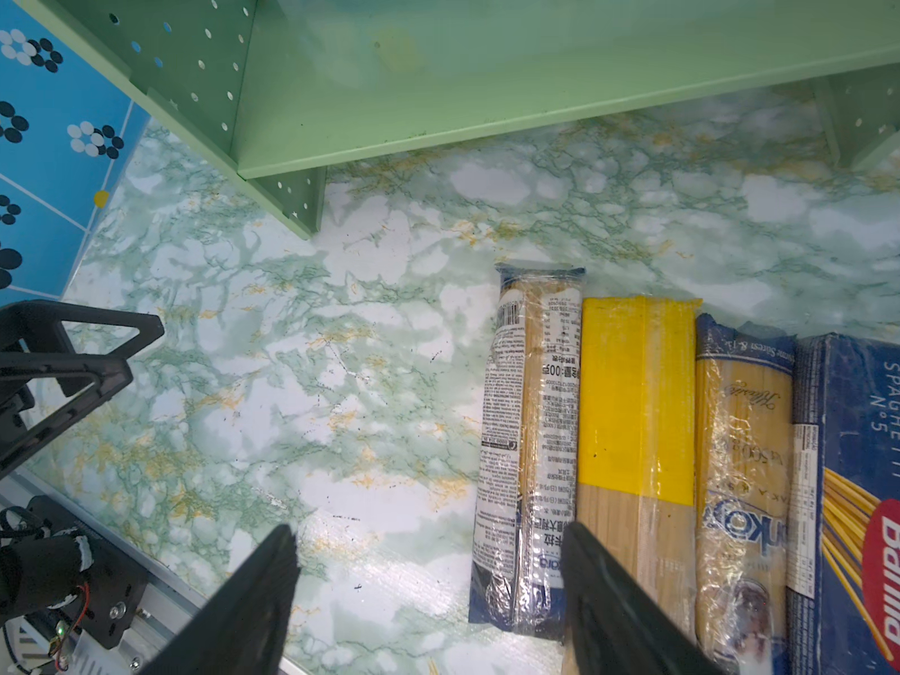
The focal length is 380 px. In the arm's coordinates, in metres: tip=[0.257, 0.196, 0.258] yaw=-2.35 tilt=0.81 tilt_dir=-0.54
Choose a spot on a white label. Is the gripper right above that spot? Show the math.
White label: at (807, 432)
Where the gripper would land: (486, 490)
Gap right in the picture ≈ 0.214 m
Gap up in the picture ≈ 0.037 m
Picture right, in the arm's axes = (cos(yaw), sin(yaw)) = (cos(-2.35), sin(-2.35)) = (-0.703, -0.711)
Picture up, in the arm's axes = (-sin(yaw), cos(yaw)) = (0.711, -0.703)
Move = gap right · picture right + gap up · picture up = 0.214 · (-0.703, -0.711) + 0.037 · (0.711, -0.703) = (-0.124, -0.178) m
Goal = tip + move = (0.257, 0.196) + (-0.124, -0.178) = (0.133, 0.018) m
Distance to move = √((-0.124)² + (-0.178)²) = 0.217 m
Lined up (within 0.02 m)? 0.217 ≥ 0.02, so no
